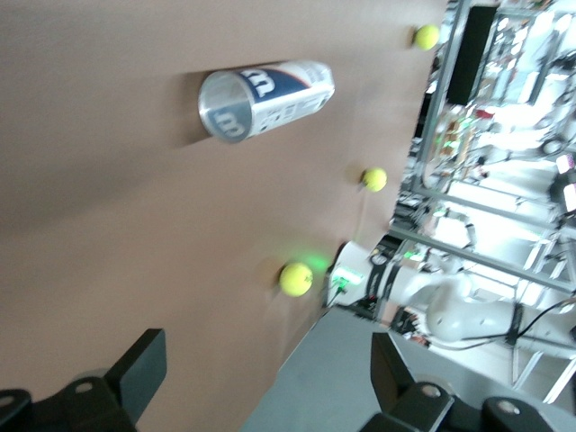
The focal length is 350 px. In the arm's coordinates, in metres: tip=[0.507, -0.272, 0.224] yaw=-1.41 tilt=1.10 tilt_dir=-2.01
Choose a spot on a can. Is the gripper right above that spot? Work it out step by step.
Can: pixel (243, 103)
Spot straight below the gripper: (19, 214)
Error right in the picture ≈ 0.215 m
Error up in the picture ≈ 0.033 m
Picture right, in the arm's axes = (cos(yaw), sin(yaw)) = (cos(-1.41), sin(-1.41)) = (0.160, -0.987)
Picture up, in the arm's axes = (-sin(yaw), cos(yaw)) = (0.987, 0.160)
Move = error right × picture right + error up × picture up = 0.215 × (0.160, -0.987) + 0.033 × (0.987, 0.160) = (0.067, -0.207) m
New position = tip + move = (0.507, -0.272) + (0.067, -0.207) = (0.574, -0.479) m
Distance to move = √(0.067² + (-0.207)²) = 0.218 m
Lined up (within 0.02 m)? 0.218 ≥ 0.02, so no
